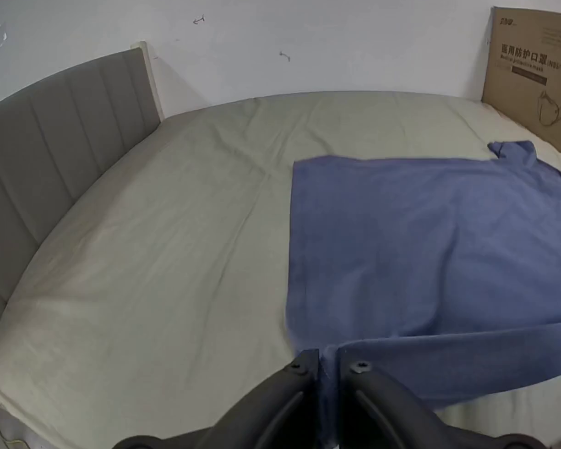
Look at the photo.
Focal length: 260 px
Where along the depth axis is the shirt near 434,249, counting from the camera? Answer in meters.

Roughly 0.279 m from the viewpoint.

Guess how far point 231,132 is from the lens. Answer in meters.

0.705 m, roughly.

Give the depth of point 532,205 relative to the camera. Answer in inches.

Looks like 12.2 in.

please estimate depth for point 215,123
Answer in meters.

Approximately 0.821 m.

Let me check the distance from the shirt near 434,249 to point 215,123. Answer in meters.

roughly 0.772 m

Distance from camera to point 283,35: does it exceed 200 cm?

no

